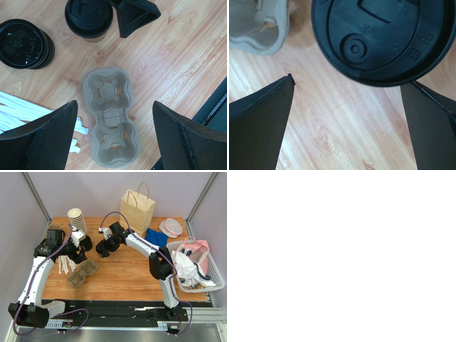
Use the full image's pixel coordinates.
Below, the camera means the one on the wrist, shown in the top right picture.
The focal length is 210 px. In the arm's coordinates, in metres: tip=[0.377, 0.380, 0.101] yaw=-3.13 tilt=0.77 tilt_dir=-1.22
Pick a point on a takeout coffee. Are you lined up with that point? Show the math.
Takeout coffee: at (385, 13)
Where the gripper would land if lowered vertically: (370, 61)
Offset right in the image: about 0.031 m
Offset up in the image: about 0.048 m
Image right, in the arm's axes = (cos(yaw), sin(yaw)) = (cos(-3.13), sin(-3.13)) = (-1.000, -0.012)
Image up, in the arm's axes = (-sin(yaw), cos(yaw)) = (0.012, -1.000)
Move = offset right * image right + offset up * image up = 0.031 * (-1.000, -0.012) + 0.048 * (0.012, -1.000) = (-0.030, -0.048) m
New position = tip + move = (0.377, 0.380) + (-0.030, -0.048) = (0.347, 0.332) m
Length of the move = sqrt((-0.030)^2 + (-0.048)^2) = 0.057 m
Lined up (within 0.02 m)? 0.057 >= 0.02, so no
